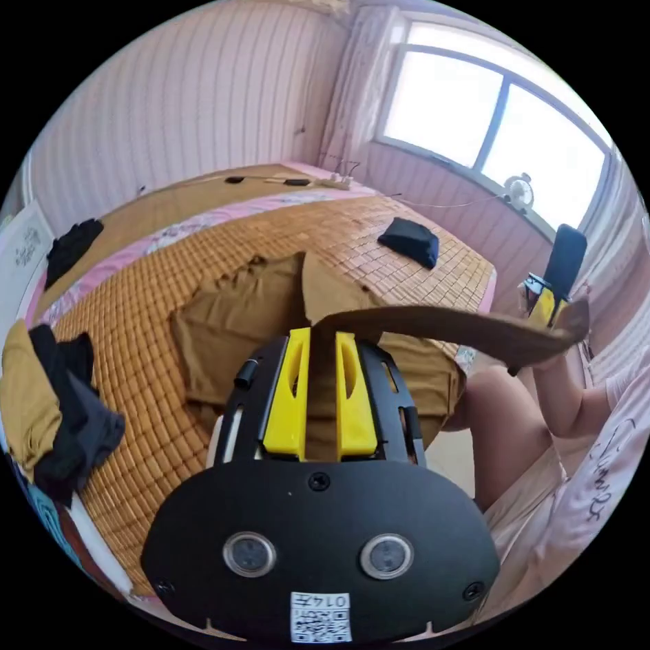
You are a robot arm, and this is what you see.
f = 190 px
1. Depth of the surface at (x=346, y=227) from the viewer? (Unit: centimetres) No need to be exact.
About 65 centimetres
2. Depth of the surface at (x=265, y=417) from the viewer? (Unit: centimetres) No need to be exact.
About 7 centimetres
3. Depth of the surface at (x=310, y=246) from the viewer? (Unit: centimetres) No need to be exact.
About 54 centimetres
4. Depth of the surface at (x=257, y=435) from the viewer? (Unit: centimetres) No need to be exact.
About 6 centimetres
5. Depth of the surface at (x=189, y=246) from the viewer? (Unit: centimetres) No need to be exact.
About 47 centimetres
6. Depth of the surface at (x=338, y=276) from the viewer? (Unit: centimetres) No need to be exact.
About 47 centimetres
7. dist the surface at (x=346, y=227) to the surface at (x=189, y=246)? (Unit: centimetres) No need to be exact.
About 53 centimetres
